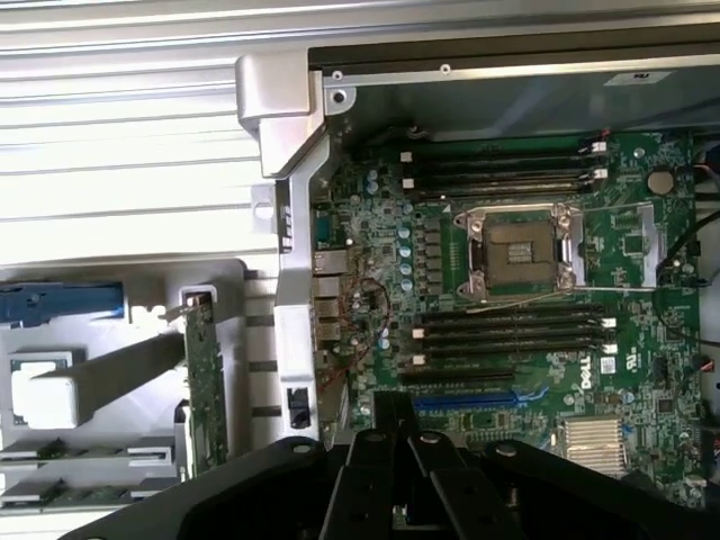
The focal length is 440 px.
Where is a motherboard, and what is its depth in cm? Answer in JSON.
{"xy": [491, 284], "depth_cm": 35.0}
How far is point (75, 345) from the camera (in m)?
0.377
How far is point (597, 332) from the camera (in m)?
0.346
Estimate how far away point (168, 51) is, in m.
0.376
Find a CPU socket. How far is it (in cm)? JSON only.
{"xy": [523, 246], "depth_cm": 34.9}
